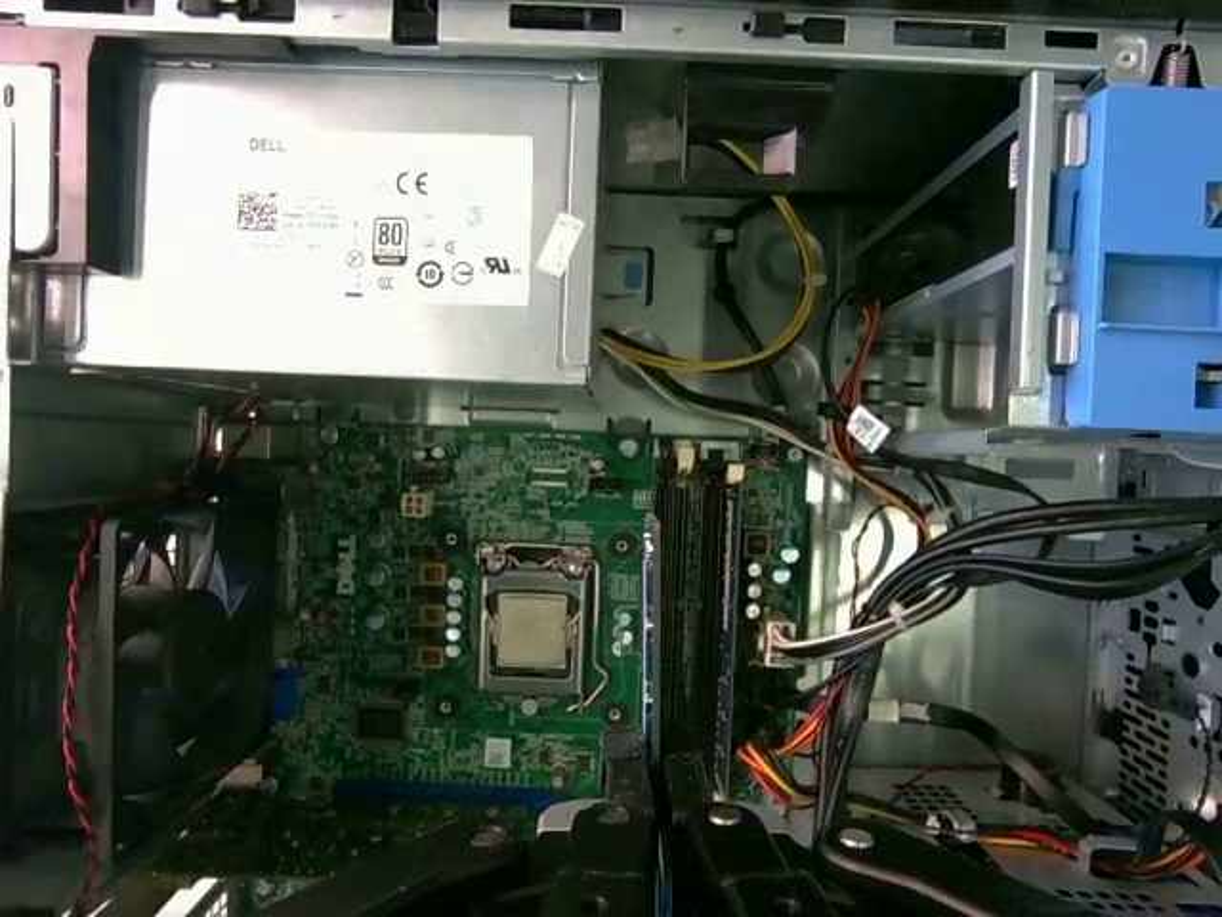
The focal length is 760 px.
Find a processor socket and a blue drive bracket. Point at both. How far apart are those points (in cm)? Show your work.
Processor socket: pixel (533, 642), depth ≈ 32.8 cm
Blue drive bracket: pixel (1154, 249), depth ≈ 17.6 cm
Gap in the image plane ≈ 20.5 cm
Depth gap = 32.8 - 17.6 = 15.2 cm
Straight-line distance = √(gap in the image plane² + depth gap²) = √(20.5² + 15.2²) = 25.5 cm
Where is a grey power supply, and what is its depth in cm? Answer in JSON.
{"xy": [344, 213], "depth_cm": 19.0}
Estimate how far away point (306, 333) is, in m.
0.191
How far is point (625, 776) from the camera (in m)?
0.127
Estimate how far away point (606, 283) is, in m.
0.339
